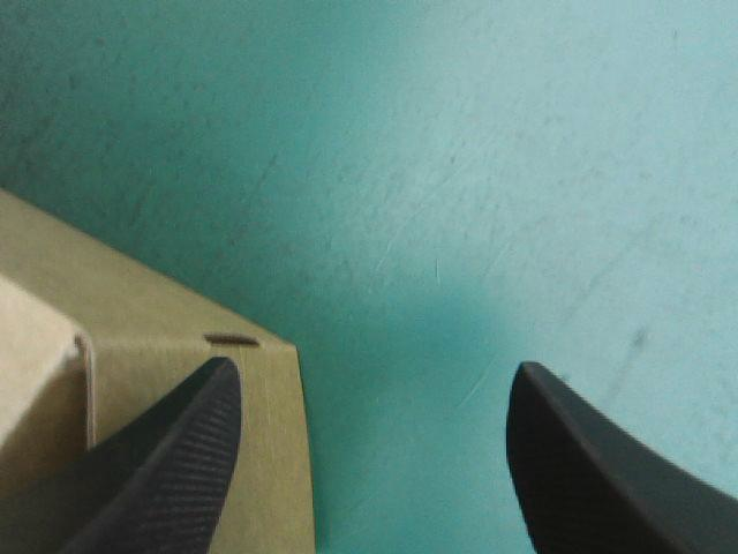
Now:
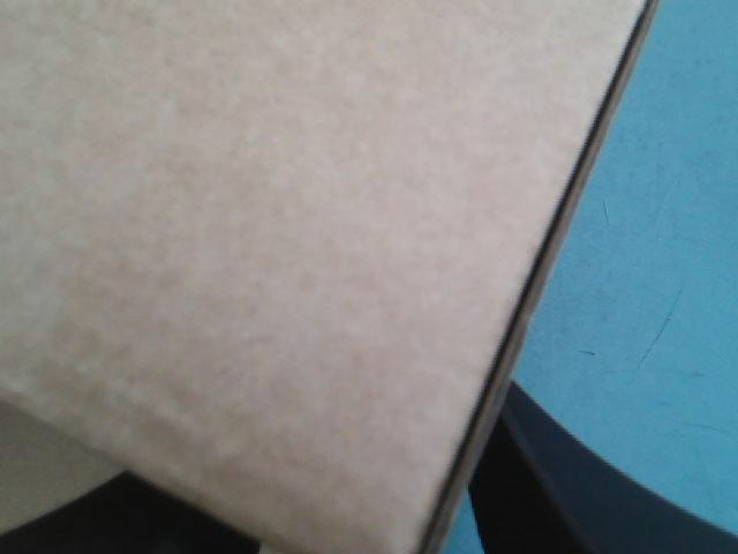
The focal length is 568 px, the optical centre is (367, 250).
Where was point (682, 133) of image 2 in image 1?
[508, 202]
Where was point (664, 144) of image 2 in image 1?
[489, 213]
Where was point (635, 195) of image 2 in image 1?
[455, 263]
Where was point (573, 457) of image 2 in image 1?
on the gripper
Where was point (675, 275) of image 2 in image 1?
[481, 343]
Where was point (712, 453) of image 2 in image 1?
[492, 510]
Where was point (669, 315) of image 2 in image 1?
[471, 381]
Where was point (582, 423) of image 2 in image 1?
[381, 473]
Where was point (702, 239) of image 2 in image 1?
[512, 310]
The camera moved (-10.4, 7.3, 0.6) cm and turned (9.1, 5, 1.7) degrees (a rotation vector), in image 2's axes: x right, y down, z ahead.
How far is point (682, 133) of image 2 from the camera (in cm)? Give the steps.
Same point in image 1: (508, 202)
Lens distortion: small
Corrected for the turn = (508, 202) rotated by (-9.1, -5, -1.7) degrees = (456, 289)
Disparity in x = 456 - 682 = -226 px
Pixels from centre = 456 - 367 = 89 px
Depth = (focal length * move right - pixels from centre * move ahead) / disparity = (568 * (-10.4) - 89 * 0.6) / (-226) = (-5907.2 - 53.4) / (-226) = -5960.6 / (-226) = 26.4 cm
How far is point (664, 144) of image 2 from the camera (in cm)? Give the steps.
Same point in image 1: (489, 213)
Lens distortion: small
Corrected for the turn = (489, 213) rotated by (-9.1, -5, -1.7) degrees = (438, 301)
Disparity in x = 438 - 664 = -226 px
Pixels from centre = 438 - 367 = 71 px
Depth = (focal length * move right - pixels from centre * move ahead) / disparity = (568 * (-10.4) - 71 * 0.6) / (-226) = (-5907.2 - 42.6) / (-226) = -5949.8 / (-226) = 26.3 cm
